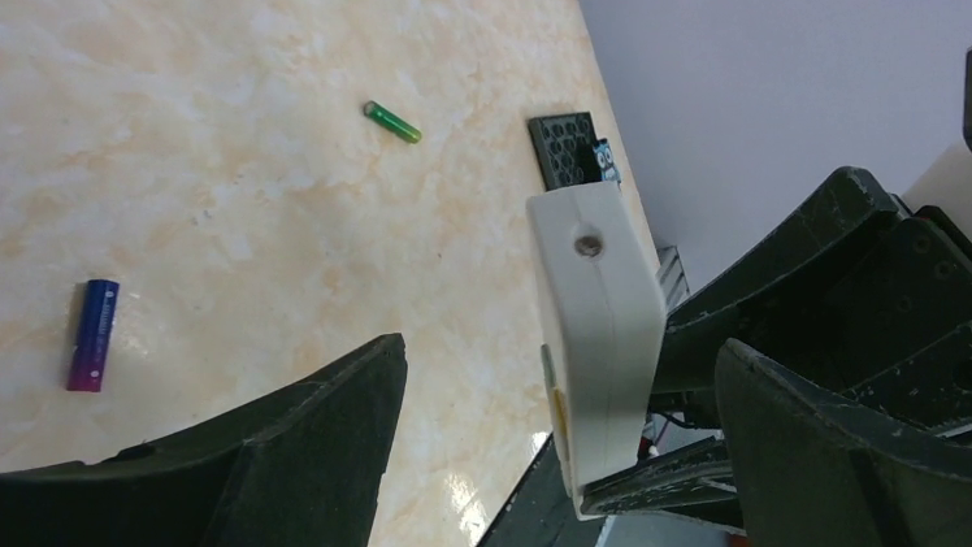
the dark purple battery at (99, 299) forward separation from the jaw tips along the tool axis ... 0.05 meters
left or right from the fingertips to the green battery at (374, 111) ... Left
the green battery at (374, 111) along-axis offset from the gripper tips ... 0.23 meters
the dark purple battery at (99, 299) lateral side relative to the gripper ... Left
